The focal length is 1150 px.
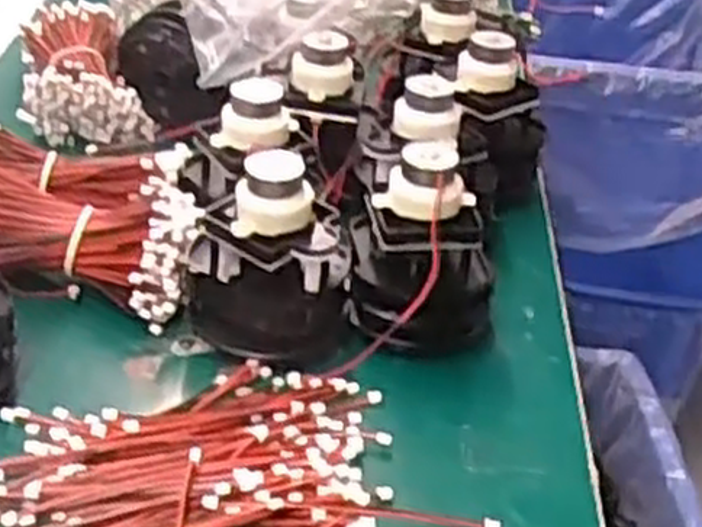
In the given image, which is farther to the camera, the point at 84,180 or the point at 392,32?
the point at 392,32

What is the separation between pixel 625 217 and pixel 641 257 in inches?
2.72

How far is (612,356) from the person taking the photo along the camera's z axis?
4.204 ft

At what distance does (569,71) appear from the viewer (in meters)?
1.242

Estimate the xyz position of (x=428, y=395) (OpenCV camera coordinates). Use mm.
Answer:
(33, 56, 487)

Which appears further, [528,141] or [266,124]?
[528,141]

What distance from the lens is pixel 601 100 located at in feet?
4.142

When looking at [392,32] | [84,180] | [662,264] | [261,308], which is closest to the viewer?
[261,308]

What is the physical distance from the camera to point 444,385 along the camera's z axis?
19.52 inches

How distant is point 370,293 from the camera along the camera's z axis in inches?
19.31

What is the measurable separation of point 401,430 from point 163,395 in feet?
0.336

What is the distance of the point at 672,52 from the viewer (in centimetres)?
160.0

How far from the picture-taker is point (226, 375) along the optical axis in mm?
476

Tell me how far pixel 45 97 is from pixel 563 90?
2.484 feet

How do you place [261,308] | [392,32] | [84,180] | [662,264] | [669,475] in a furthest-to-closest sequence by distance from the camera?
[662,264] > [669,475] > [392,32] > [84,180] > [261,308]

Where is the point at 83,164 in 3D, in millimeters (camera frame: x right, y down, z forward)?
(-131, -48, 559)

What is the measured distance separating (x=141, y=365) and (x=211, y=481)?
0.090 m

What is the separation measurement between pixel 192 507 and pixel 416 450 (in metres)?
0.096

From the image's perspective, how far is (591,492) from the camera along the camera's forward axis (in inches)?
17.19

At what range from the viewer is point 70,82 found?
0.622 metres

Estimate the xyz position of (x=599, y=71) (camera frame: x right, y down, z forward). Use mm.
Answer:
(268, -206, 1246)

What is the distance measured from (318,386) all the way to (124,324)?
96mm

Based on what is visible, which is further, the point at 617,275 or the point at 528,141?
the point at 617,275
